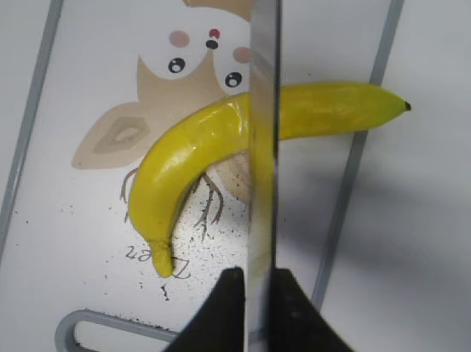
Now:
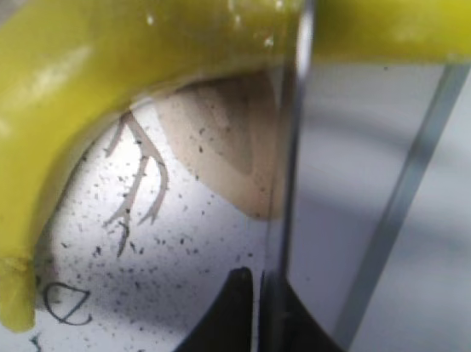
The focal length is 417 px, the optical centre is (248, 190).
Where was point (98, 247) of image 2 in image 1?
[192, 237]
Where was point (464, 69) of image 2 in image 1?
[365, 131]
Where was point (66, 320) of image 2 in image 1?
[178, 276]
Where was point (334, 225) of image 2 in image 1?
[309, 217]
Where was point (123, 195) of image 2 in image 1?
[202, 210]
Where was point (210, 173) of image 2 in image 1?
[243, 196]
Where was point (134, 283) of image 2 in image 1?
[210, 254]
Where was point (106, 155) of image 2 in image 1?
[193, 192]
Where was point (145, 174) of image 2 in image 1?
[212, 199]
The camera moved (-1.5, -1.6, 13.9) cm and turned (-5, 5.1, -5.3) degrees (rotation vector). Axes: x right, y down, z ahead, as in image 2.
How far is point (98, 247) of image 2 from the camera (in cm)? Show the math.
Same point in image 1: (192, 237)
Lens distortion: small
With the camera's turn undone = (192, 237) rotated by (5, -5.1, 5.3) degrees = (152, 194)
Parallax in x = 152 − 98 = 54 px
Pixels from centre = 152 − 248 = -96 px
Depth = (focal length × move right − pixels from centre × move ahead) / parallax = (417 × (-1.5) − (-96) × 13.9) / 54 = (-625.5 − (-1334.4)) / 54 = 708.9 / 54 = 13.1 cm
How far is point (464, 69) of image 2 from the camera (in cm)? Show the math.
Same point in image 1: (365, 131)
Lens distortion: small
With the camera's turn undone = (365, 131) rotated by (5, -5.1, 5.3) degrees = (334, 104)
Parallax in x = 334 − 464 = -130 px
Pixels from centre = 334 − 248 = 86 px
Depth = (focal length × move right − pixels from centre × move ahead) / parallax = (417 × (-1.5) − 86 × 13.9) / (-130) = (-625.5 − 1195.4) / (-130) = -1820.9 / (-130) = 14.0 cm
